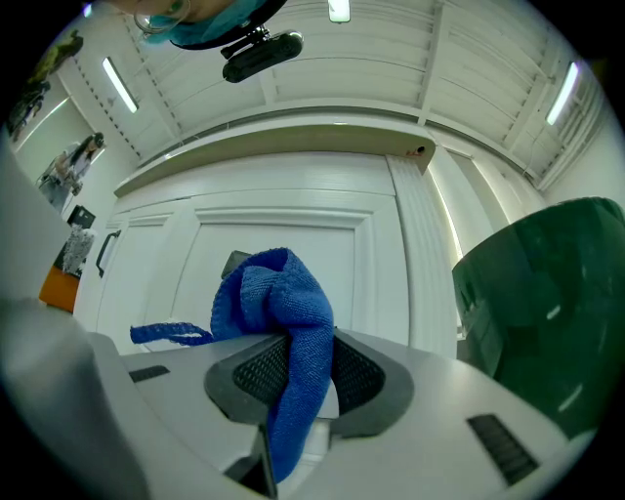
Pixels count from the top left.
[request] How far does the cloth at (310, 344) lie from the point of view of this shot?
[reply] It's about 8.2 cm away.
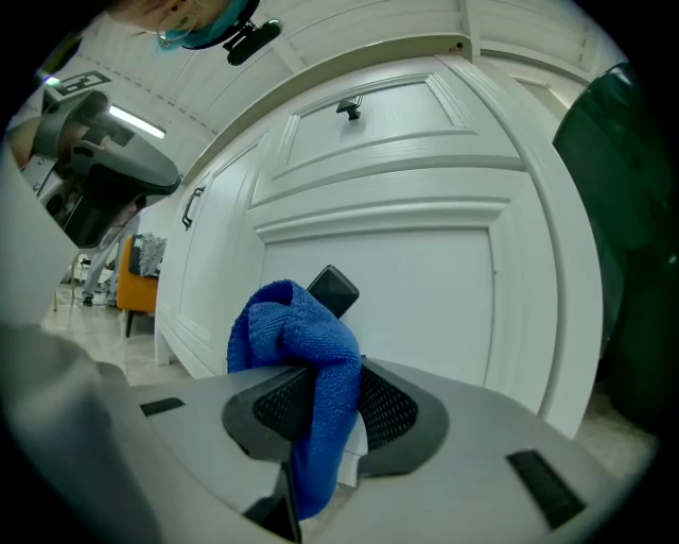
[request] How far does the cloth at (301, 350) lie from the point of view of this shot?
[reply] It's about 8.0 cm away.
